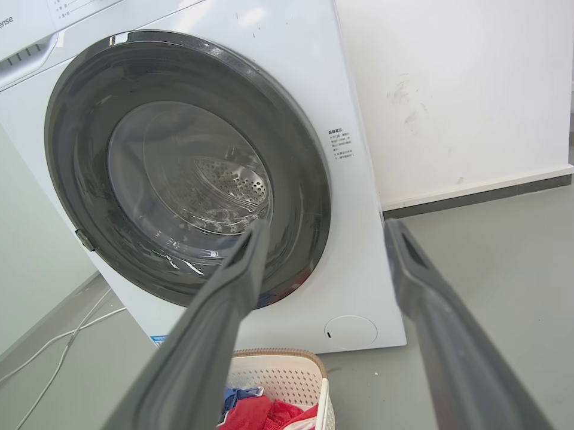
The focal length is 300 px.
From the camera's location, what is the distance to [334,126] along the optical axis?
422 millimetres

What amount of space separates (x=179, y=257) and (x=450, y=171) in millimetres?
905

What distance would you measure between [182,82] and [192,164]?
0.571 feet

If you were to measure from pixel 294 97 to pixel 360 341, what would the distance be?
519mm

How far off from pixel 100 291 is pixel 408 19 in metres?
1.64

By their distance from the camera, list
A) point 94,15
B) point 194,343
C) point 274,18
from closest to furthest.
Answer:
point 194,343 → point 274,18 → point 94,15

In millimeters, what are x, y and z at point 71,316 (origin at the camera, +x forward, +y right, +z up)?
(1329, -907, -428)

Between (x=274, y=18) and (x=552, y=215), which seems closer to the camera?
(x=274, y=18)

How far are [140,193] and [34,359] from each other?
40.03 inches

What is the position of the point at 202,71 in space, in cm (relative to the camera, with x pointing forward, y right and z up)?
(38.9, -10.7, 18.4)

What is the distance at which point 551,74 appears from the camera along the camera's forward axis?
779 millimetres

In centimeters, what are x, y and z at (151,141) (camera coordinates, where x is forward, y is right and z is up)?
(53.3, -23.2, 12.8)

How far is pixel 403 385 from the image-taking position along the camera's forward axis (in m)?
0.58

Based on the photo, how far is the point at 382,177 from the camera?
1.05m

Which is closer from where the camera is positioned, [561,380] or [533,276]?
[561,380]

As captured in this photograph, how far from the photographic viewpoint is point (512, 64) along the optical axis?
794mm

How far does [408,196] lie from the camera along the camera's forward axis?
1067 mm

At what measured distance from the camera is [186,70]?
1.299 ft

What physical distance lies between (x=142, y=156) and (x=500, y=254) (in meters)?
0.92

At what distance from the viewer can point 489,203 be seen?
3.251 feet

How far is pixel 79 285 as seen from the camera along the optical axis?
137.7 centimetres

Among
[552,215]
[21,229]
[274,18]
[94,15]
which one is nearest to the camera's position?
[274,18]

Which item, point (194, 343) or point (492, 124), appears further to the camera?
point (492, 124)
